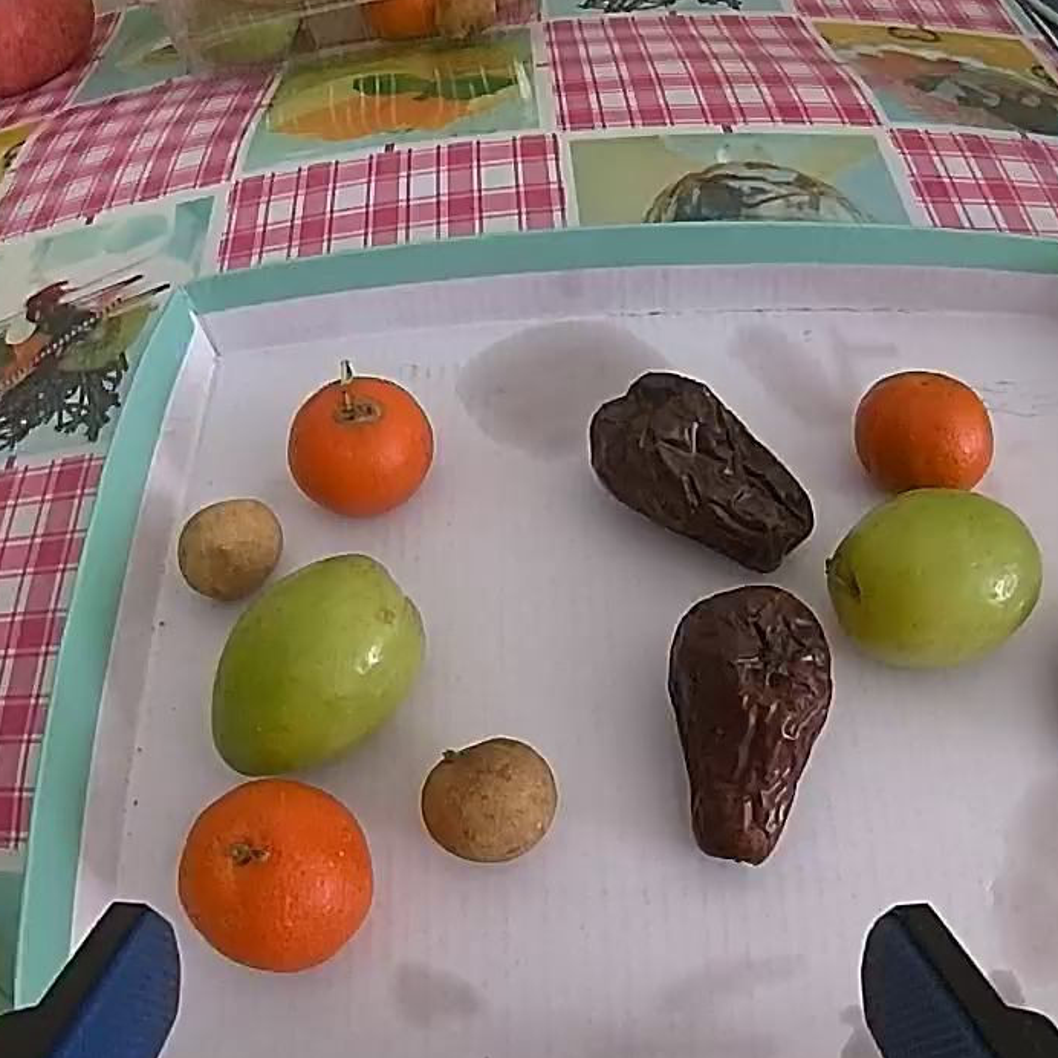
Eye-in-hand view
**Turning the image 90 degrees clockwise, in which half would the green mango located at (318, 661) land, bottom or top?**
top

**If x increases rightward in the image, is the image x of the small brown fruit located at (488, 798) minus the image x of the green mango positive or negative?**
positive

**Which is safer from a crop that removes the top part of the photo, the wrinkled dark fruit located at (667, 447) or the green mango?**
the green mango

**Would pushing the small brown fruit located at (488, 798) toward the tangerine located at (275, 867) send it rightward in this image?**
no

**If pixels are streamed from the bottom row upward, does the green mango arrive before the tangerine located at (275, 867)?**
no

